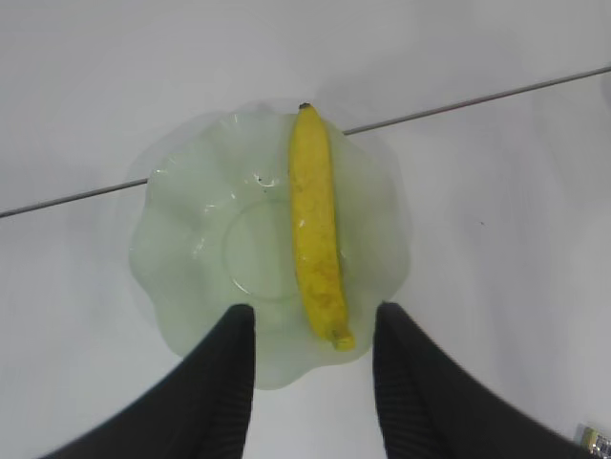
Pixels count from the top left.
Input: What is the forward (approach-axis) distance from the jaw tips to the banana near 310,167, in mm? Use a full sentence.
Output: The forward distance from the fingertips along the tool axis to the banana near 310,167 is 271 millimeters.
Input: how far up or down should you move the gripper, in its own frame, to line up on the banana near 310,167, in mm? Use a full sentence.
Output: The gripper's vertical error to the banana near 310,167, expressed in its own frame, is 30 millimeters down.
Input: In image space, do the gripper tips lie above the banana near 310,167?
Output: No.
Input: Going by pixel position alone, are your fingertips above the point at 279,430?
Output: Yes.
